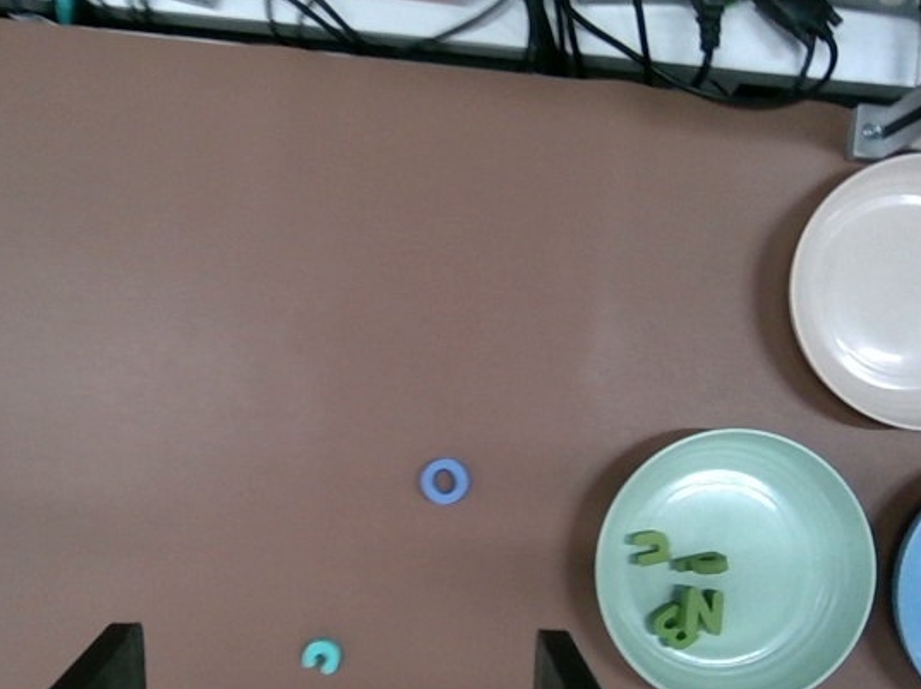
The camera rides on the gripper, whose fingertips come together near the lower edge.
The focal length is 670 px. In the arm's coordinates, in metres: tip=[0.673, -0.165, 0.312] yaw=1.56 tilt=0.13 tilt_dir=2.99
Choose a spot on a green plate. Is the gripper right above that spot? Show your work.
Green plate: at (806, 508)
Where the gripper would land: (362, 514)
Error right in the image ≈ 0.321 m
Error up in the image ≈ -0.003 m
Image right, in the arm's axes = (cos(yaw), sin(yaw)) = (cos(1.56), sin(1.56)) = (0.011, 1.000)
Image up, in the arm's axes = (-sin(yaw), cos(yaw)) = (-1.000, 0.011)
Move = error right × image right + error up × image up = 0.321 × (0.011, 1.000) + (-0.003) × (-1.000, 0.011) = (0.007, 0.321) m
Goal = tip + move = (0.673, -0.165) + (0.007, 0.321) = (0.680, 0.156) m
Length of the move = √(0.007² + 0.321²) = 0.321 m
Lined up (within 0.02 m)? 0.321 ≥ 0.02, so no
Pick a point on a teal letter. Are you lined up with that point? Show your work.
Teal letter: at (325, 657)
Where the gripper would land: (362, 514)
Error right in the image ≈ -0.030 m
Error up in the image ≈ -0.102 m
Image right, in the arm's axes = (cos(yaw), sin(yaw)) = (cos(1.56), sin(1.56)) = (0.011, 1.000)
Image up, in the arm's axes = (-sin(yaw), cos(yaw)) = (-1.000, 0.011)
Move = error right × image right + error up × image up = -0.030 × (0.011, 1.000) + (-0.102) × (-1.000, 0.011) = (0.102, -0.031) m
Goal = tip + move = (0.673, -0.165) + (0.102, -0.031) = (0.775, -0.196) m
Length of the move = √(0.102² + (-0.031)²) = 0.107 m
Lined up (within 0.02 m)? 0.107 ≥ 0.02, so no
